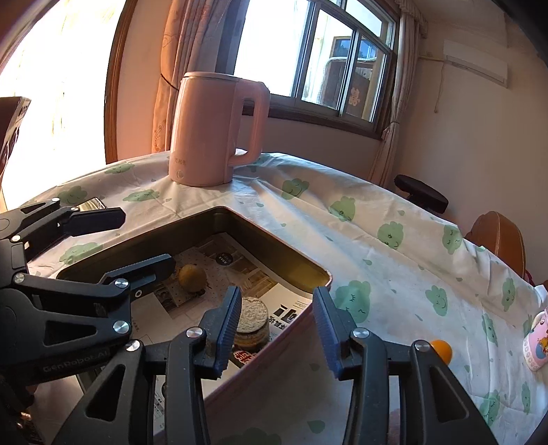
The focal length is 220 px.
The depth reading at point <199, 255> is 226 mm.
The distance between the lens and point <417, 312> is 197 mm.
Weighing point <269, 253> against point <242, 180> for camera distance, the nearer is point <269, 253>.
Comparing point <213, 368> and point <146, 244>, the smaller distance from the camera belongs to point <213, 368>.
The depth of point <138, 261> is 177 mm.
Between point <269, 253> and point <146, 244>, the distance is 124 mm.
